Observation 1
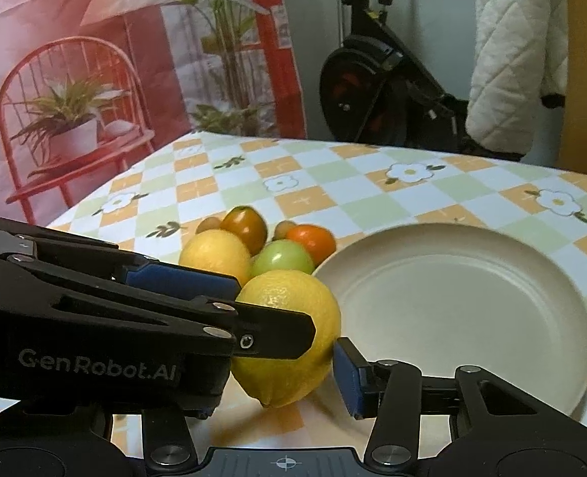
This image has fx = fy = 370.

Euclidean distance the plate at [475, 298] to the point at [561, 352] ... 8 cm.
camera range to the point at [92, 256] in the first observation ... 14 cm.
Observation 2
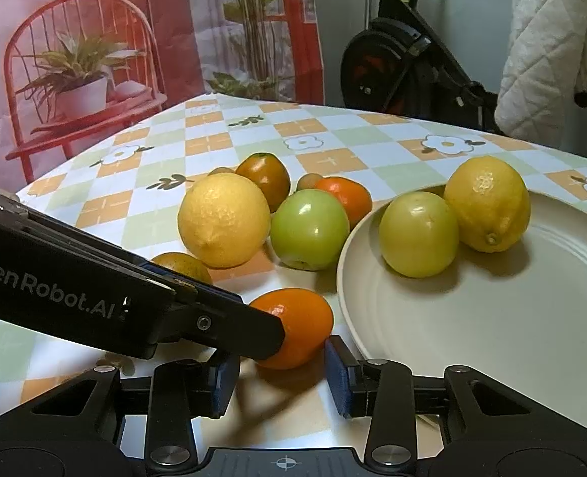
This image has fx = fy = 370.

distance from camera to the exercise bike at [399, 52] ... 107 cm.
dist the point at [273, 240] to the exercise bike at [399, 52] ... 110 cm.
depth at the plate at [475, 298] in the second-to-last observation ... 24 cm.
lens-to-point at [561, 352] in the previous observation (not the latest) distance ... 18 cm.
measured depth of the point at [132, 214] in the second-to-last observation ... 45 cm.
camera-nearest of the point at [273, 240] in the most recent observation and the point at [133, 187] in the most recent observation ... The point at [273, 240] in the most recent observation.
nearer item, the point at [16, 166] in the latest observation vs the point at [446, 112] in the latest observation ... The point at [16, 166] in the latest observation.
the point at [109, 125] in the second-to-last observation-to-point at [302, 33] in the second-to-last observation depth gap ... 52 cm.
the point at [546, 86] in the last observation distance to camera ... 56 cm.
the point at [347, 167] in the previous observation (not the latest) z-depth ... 46 cm.
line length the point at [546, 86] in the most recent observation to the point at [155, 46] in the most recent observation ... 91 cm.
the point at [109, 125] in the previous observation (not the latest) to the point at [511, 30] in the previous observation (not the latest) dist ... 99 cm.
